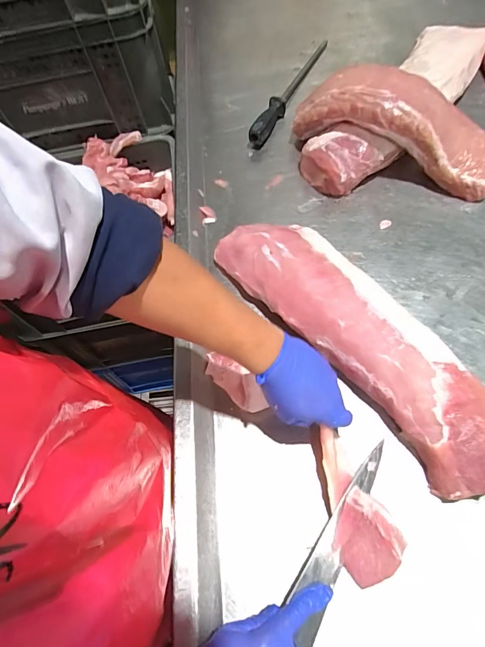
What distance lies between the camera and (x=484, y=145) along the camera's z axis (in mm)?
654

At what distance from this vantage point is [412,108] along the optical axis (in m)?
0.627

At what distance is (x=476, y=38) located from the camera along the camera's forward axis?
0.806 m

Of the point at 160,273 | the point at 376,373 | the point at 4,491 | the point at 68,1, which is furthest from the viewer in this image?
the point at 68,1

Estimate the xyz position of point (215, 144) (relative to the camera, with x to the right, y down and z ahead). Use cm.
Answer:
(-5.6, -36.8, 80.5)

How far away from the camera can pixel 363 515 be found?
0.423m

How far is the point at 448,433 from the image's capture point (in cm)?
43.5

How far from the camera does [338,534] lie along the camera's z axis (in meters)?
0.429

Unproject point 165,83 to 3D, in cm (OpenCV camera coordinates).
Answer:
(-17.3, -53.9, 88.5)

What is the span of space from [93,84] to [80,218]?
0.735 metres

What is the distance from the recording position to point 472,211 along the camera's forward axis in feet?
2.156

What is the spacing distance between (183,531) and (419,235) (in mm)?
563

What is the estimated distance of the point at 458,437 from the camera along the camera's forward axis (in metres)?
0.430

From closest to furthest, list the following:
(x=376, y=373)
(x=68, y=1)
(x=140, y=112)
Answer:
(x=376, y=373), (x=68, y=1), (x=140, y=112)

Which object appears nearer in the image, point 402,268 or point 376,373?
point 376,373

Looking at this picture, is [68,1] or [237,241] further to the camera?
[68,1]

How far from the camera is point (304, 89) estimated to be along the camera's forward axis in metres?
0.871

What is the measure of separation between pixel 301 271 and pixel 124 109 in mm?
655

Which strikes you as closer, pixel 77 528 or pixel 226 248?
pixel 77 528

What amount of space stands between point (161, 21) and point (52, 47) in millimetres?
598

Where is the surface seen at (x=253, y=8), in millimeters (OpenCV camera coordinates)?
(30, -833, 1043)

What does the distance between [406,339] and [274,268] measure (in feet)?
0.664

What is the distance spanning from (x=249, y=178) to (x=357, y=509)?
591 mm
